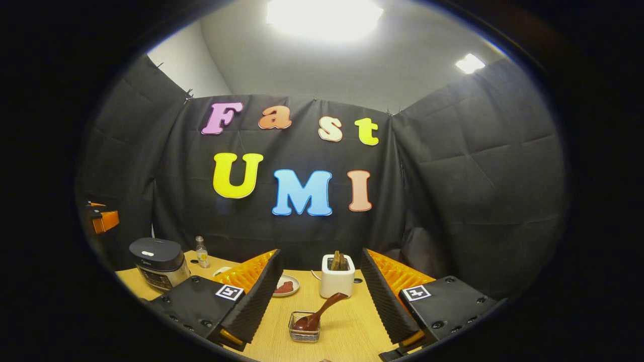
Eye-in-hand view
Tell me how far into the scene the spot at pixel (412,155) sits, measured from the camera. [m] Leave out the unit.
1.042
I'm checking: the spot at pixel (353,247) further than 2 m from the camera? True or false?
False
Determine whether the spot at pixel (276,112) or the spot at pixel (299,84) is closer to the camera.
spot at pixel (276,112)
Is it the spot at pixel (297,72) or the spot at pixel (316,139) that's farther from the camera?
spot at pixel (297,72)
